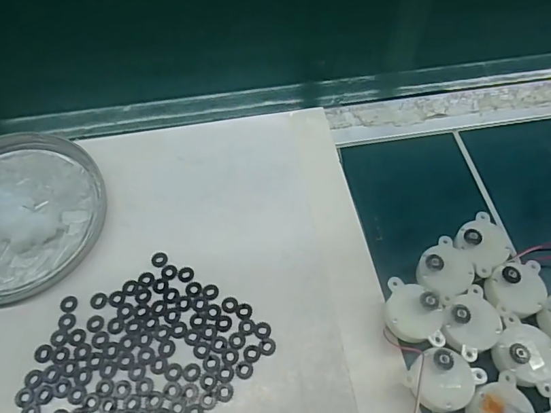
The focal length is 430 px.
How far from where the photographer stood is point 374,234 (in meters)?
0.306

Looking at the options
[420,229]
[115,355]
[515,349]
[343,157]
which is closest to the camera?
[515,349]

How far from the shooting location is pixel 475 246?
274 millimetres

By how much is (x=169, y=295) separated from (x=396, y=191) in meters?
0.180

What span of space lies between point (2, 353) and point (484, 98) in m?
0.404

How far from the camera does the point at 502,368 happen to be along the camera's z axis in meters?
0.238

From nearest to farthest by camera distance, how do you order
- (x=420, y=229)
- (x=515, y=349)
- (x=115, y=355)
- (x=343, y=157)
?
1. (x=515, y=349)
2. (x=115, y=355)
3. (x=420, y=229)
4. (x=343, y=157)

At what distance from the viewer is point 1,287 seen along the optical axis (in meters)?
0.285

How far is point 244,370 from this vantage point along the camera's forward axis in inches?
10.24

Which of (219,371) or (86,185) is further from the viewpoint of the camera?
(86,185)

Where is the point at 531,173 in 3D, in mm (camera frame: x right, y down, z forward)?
(196, -25, 332)

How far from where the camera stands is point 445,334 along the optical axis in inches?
9.76

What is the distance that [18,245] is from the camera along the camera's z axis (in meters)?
0.295

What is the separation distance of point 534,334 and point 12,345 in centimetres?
31.1

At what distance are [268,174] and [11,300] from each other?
19.2cm

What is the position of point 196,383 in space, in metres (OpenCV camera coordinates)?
(-0.046, 0.105, 0.255)

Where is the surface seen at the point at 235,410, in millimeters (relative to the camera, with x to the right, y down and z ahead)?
(-23, 118, 249)

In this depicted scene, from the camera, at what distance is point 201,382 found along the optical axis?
0.256 metres

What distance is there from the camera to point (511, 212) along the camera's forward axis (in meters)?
0.314

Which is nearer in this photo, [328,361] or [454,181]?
[328,361]

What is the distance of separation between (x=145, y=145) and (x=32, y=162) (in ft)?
0.286

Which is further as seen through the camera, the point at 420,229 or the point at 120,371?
the point at 420,229

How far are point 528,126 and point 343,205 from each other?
0.175m
